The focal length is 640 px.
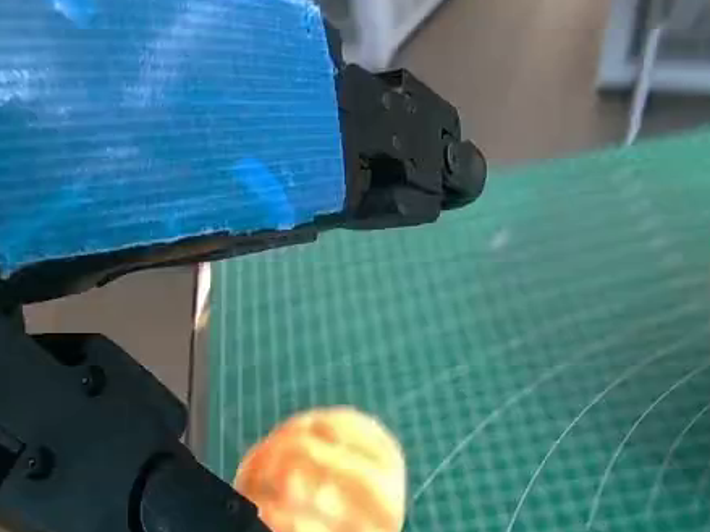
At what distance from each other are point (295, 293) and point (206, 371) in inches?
2.64

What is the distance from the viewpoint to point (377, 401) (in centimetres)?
31.1

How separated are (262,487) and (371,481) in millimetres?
42

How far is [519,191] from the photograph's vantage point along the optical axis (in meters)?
0.39

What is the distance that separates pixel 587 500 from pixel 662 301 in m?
0.12

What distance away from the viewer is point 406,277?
0.36 m

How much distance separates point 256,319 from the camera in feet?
1.17

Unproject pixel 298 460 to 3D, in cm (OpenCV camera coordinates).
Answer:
(-2.2, 7.7, 24.5)

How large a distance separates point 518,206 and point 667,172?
91mm

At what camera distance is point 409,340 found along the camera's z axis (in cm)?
33.2

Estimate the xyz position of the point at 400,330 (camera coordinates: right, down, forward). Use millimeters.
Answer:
(24, 35, 337)

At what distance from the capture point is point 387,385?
31.5 cm

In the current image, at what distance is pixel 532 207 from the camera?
382 millimetres

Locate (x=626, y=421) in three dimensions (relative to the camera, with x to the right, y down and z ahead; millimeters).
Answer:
(123, 70, 284)

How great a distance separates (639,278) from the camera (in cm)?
33.5

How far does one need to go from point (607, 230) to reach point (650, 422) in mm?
120

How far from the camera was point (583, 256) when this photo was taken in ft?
1.15

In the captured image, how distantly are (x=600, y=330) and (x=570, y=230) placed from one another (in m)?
0.07
